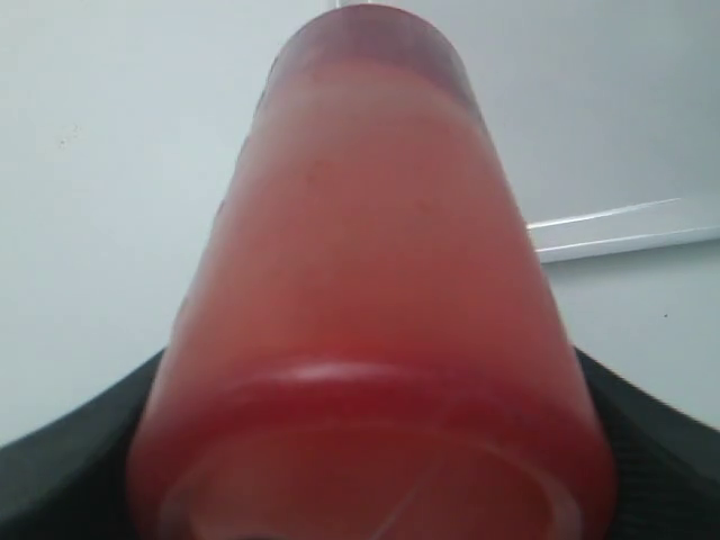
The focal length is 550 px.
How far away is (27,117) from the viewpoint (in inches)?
14.23

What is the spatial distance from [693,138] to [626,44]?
5.1cm

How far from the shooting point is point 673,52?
243 mm

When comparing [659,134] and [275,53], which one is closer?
[659,134]

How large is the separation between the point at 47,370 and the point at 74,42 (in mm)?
208

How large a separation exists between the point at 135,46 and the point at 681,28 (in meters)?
0.29

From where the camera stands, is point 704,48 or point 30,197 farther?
point 30,197

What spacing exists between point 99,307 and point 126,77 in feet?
0.46

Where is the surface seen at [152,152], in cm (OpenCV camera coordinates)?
(-12.2, -5.5, 33.1)

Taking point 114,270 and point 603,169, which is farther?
point 114,270

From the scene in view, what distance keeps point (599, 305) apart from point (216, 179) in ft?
0.69

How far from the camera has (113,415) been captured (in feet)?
0.27

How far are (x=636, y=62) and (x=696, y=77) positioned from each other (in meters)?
0.03

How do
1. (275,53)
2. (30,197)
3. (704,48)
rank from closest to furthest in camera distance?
(704,48)
(275,53)
(30,197)

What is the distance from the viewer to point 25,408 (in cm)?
36.3

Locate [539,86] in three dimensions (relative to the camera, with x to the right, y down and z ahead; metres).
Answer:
(0.085, -0.075, 0.261)

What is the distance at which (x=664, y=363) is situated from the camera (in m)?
0.25

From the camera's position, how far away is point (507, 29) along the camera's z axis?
265 millimetres

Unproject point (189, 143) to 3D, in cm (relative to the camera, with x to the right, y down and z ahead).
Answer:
(-9.8, -5.9, 32.3)

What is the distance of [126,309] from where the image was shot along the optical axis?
13.28 inches

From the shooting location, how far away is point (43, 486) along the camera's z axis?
6.4 centimetres

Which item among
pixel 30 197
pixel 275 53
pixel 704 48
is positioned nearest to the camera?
pixel 704 48

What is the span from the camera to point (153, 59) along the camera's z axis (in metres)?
0.33
